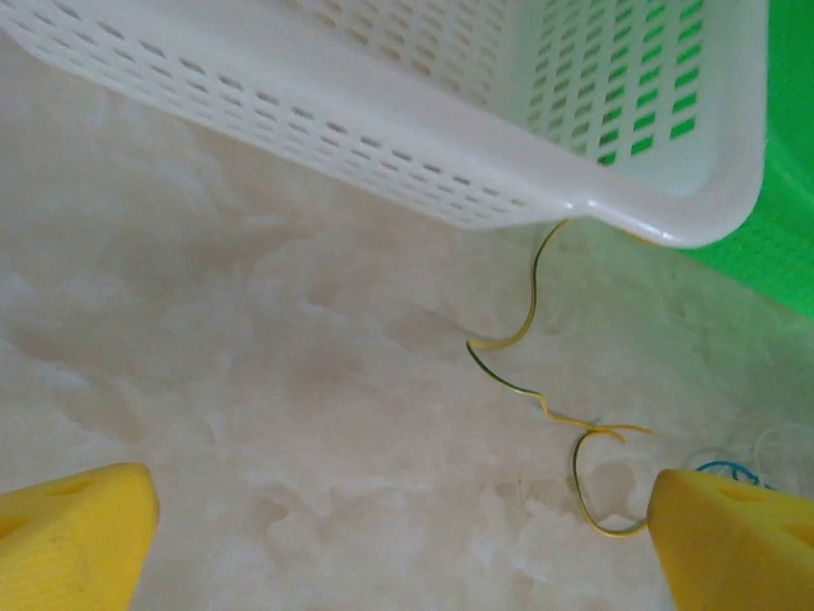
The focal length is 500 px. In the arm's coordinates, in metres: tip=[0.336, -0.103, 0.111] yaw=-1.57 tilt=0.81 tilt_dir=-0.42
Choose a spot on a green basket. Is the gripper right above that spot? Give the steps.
Green basket: pixel (770, 253)
Where the gripper would land: (294, 470)
Error right in the image ≈ 0.205 m
Error up in the image ≈ 0.097 m
Image right, in the arm's axes = (cos(yaw), sin(yaw)) = (cos(-1.57), sin(-1.57)) = (0.001, -1.000)
Image up, in the arm's axes = (-sin(yaw), cos(yaw)) = (1.000, 0.001)
Move = error right * image right + error up * image up = 0.205 * (0.001, -1.000) + 0.097 * (1.000, 0.001) = (0.097, -0.205) m
Target = tip + move = (0.336, -0.103) + (0.097, -0.205) = (0.433, -0.308) m
Distance to move = sqrt(0.097^2 + (-0.205)^2) = 0.227 m
Lined up (within 0.02 m)? 0.227 >= 0.02, so no
